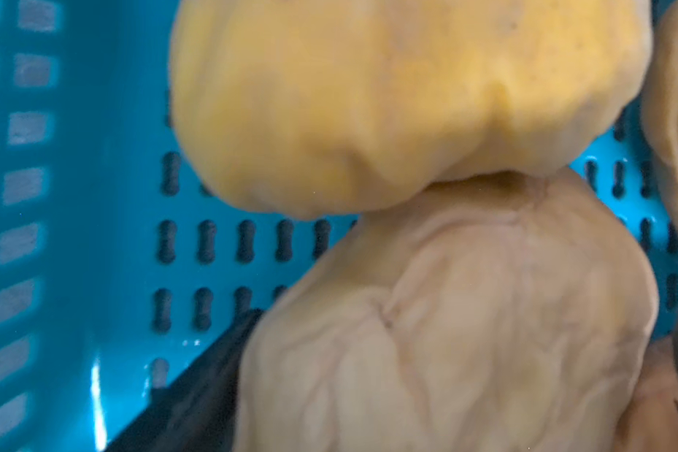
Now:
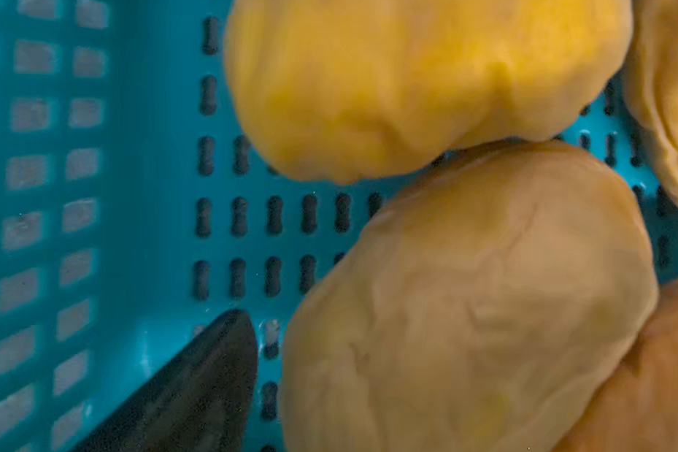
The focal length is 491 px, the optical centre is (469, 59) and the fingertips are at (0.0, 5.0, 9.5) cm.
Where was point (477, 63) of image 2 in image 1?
[472, 82]
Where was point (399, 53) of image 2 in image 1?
[376, 64]
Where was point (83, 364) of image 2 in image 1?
[21, 408]
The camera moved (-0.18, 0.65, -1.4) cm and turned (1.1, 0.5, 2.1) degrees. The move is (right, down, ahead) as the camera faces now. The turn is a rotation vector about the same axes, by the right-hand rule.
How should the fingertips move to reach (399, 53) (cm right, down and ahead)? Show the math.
Same point in image 1: (376, 64)
Lens distortion: small
Corrected for the turn = (376, 64) rotated by (-1.1, -0.5, -2.1) degrees = (372, 77)
Disparity in x = 372 - 399 = -27 px
Pixels from centre = 372 - 469 = -97 px
Depth = (focal length * move right - pixels from centre * move ahead) / disparity = (491 * (-0.18) - (-97) * (-1.4)) / (-27) = (-88.38 - 135.8) / (-27) = -224.18 / (-27) = 8.3 cm
Right of the camera = (x - centre x) * depth / focal length = (399 - 469) * 8.3 / 491 = -1.2 cm
Down from the camera = (y - centre y) * depth / focal length = (53 - 59) * 8.3 / 491 = -0.1 cm
From the fingertips = (right, down, depth) - fingertips = (-1.2, -0.1, 8.3) - (0.0, 5.0, 9.5) = (-1.2, -5.1, -1.2) cm
If I closed now, would that point be between the fingertips? no
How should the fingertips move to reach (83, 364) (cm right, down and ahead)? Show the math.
Same point in image 1: (21, 408)
Lens distortion: small
Corrected for the turn = (21, 408) rotated by (-1.1, -0.5, -2.1) degrees = (20, 442)
Disparity in y = 442 - 364 = 78 px
Pixels from centre = 442 - 59 = 383 px
Depth = (focal length * move down - pixels from centre * move ahead) / disparity = (491 * 0.65 - 383 * (-1.4)) / 78 = (319.15 - (-536.2)) / 78 = 855.35 / 78 = 11.0 cm
Right of the camera ≈ -8.7 cm
Down from the camera ≈ 6.4 cm
From the fingertips = (right, down, depth) - fingertips = (-8.7, 6.4, 11.0) - (0.0, 5.0, 9.5) = (-8.7, 1.4, 1.5) cm
If I closed now, would that point be between the fingertips? no
